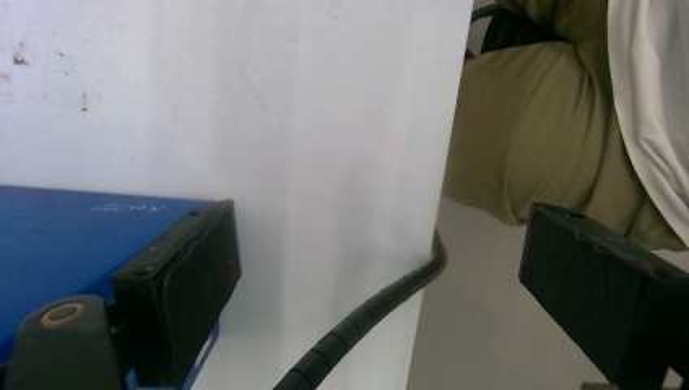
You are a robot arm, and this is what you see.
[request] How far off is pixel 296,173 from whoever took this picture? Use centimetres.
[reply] 22 cm.
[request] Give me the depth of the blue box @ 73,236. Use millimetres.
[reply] 141 mm.
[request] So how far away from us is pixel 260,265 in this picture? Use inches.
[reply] 9 in.
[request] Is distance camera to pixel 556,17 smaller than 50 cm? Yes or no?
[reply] Yes.
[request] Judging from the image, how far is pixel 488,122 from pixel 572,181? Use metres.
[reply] 0.09 m.
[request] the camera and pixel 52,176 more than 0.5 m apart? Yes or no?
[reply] No.
